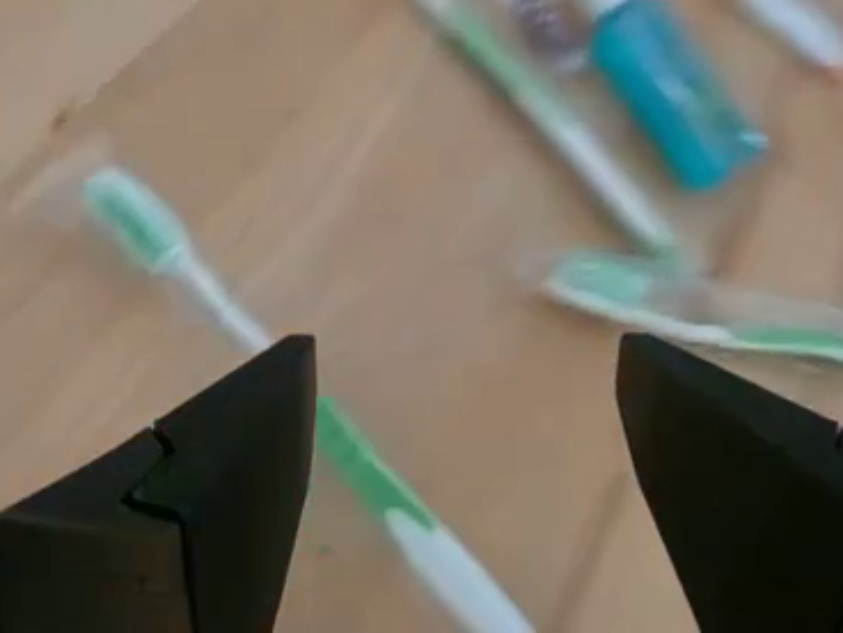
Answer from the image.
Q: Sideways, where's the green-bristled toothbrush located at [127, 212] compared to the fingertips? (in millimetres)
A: 83 millimetres to the left.
